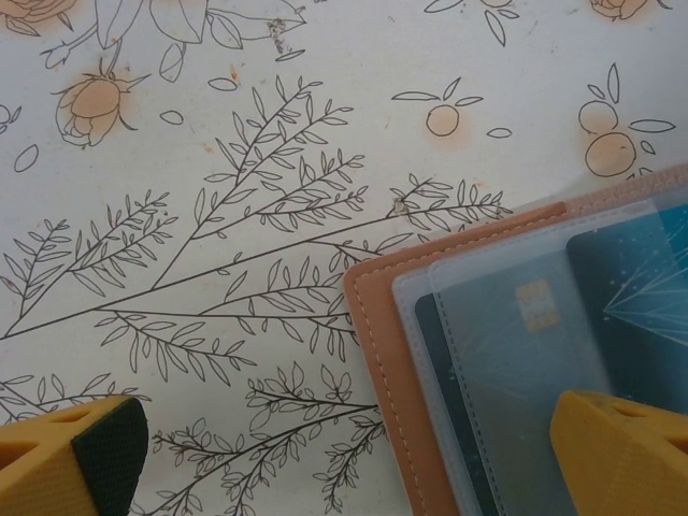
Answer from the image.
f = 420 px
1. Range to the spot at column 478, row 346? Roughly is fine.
0.10 m or so.
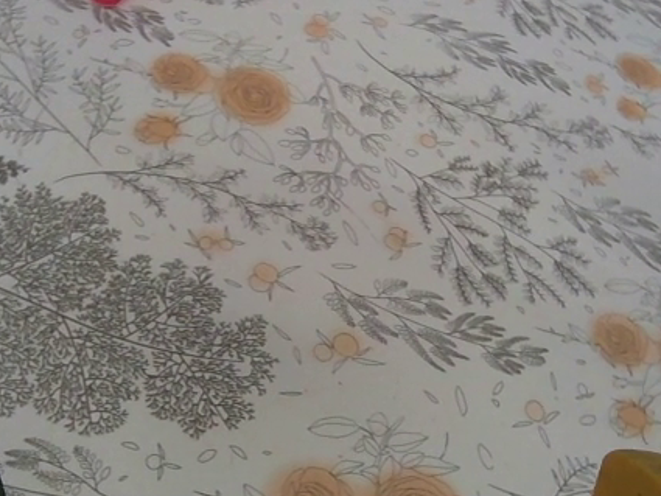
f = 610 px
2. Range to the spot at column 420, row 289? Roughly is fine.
0.29 m or so.
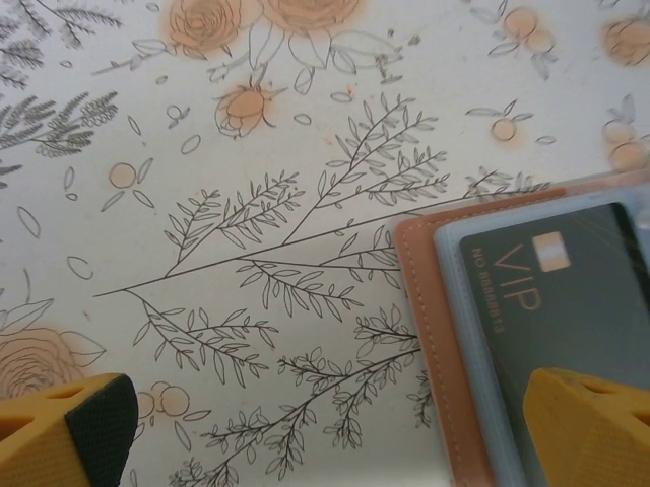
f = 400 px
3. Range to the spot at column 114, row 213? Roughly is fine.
0.14 m or so.
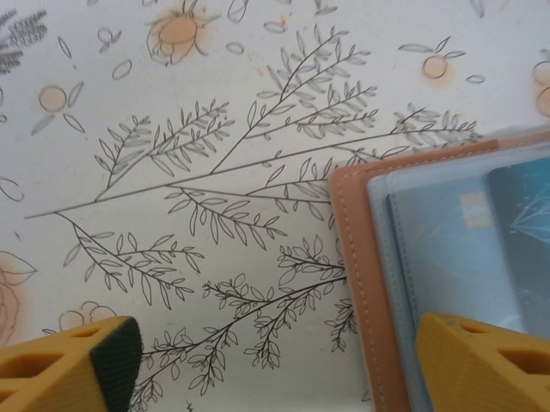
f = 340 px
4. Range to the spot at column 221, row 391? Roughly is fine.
0.11 m or so.
